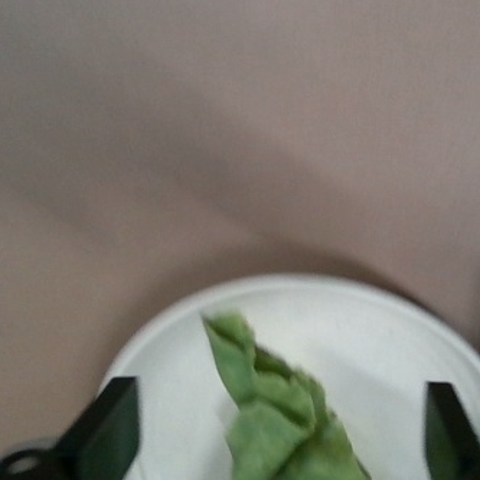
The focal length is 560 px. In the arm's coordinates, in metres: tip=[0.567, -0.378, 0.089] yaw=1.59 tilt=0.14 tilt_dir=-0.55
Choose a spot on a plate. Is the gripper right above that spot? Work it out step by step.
Plate: at (359, 338)
Spot straight below the gripper: (308, 305)
Gap right in the picture ≈ 0.022 m
Gap up in the picture ≈ -0.017 m
Picture right, in the arm's axes = (cos(yaw), sin(yaw)) = (cos(1.59), sin(1.59)) = (-0.019, 1.000)
Picture up, in the arm's axes = (-sin(yaw), cos(yaw)) = (-1.000, -0.019)
Move = gap right × picture right + gap up × picture up = 0.022 × (-0.019, 1.000) + (-0.017) × (-1.000, -0.019) = (0.017, 0.022) m
Target = tip + move = (0.567, -0.378) + (0.017, 0.022) = (0.584, -0.356) m
Length of the move = √(0.017² + 0.022²) = 0.028 m
Lined up (within 0.02 m)? 0.028 ≥ 0.02, so no
